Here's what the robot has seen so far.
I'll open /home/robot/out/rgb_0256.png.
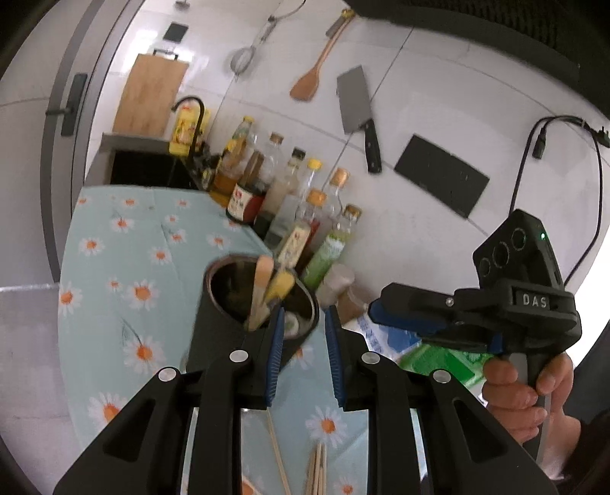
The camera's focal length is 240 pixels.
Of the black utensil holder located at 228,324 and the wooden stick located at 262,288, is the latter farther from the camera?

Yes.

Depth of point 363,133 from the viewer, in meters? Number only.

0.463

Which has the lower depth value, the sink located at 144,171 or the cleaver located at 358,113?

cleaver

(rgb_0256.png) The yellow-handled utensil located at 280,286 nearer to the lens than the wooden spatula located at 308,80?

Yes.

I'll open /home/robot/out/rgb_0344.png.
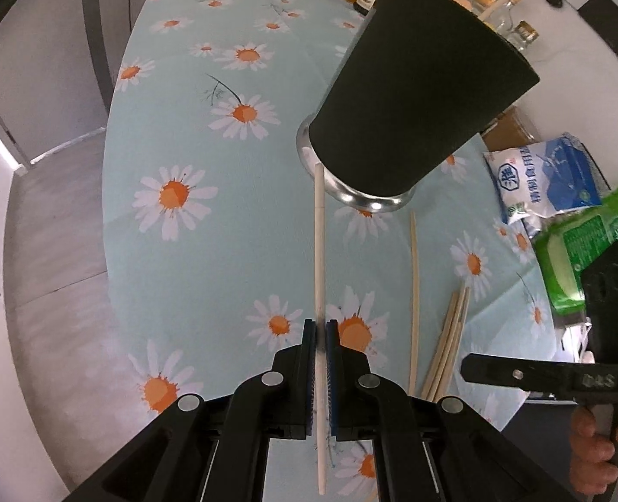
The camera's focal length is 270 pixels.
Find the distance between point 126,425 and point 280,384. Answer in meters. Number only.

0.137

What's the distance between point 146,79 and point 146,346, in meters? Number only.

0.251

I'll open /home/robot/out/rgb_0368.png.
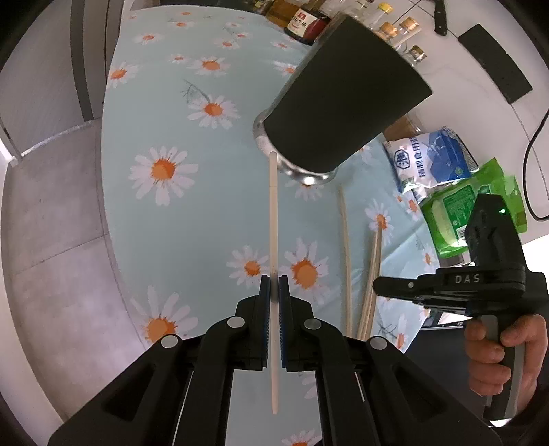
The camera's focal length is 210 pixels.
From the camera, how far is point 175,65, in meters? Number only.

0.203

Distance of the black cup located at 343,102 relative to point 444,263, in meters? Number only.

0.436

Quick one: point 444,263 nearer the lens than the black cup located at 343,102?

No.

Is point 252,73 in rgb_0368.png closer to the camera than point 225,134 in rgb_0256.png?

Yes.

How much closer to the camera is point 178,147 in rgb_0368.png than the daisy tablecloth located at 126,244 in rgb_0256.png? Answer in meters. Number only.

0.177

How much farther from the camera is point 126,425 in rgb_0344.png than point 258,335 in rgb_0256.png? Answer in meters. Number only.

0.020

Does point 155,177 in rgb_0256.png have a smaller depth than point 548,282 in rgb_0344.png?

No.

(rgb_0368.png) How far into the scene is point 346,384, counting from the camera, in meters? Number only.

0.048

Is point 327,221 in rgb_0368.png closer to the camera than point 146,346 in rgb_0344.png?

No.

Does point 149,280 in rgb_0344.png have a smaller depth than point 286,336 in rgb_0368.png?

No.

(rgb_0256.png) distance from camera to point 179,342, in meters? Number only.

0.273

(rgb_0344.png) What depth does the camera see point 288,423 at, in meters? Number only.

0.063

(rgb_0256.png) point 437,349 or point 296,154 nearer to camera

point 437,349

